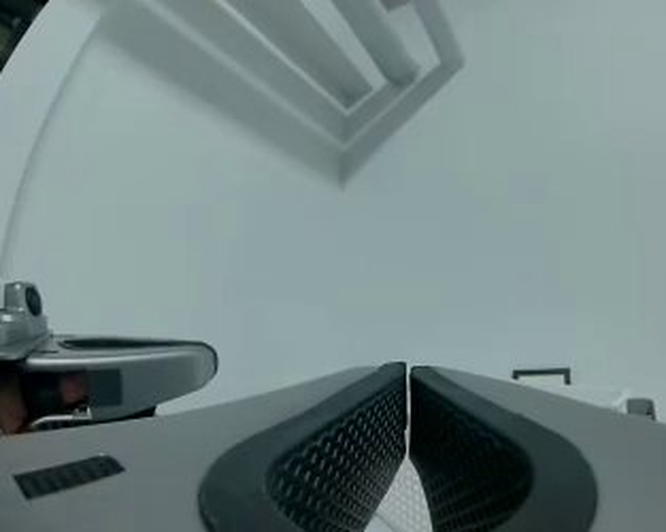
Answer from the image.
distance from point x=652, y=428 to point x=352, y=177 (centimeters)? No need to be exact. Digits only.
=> 120
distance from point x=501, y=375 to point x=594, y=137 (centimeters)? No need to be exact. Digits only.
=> 75
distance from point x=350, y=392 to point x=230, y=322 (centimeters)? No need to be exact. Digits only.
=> 77
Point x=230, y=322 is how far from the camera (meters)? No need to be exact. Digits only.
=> 0.82
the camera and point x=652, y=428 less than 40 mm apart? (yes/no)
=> No.
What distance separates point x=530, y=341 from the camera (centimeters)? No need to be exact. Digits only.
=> 76
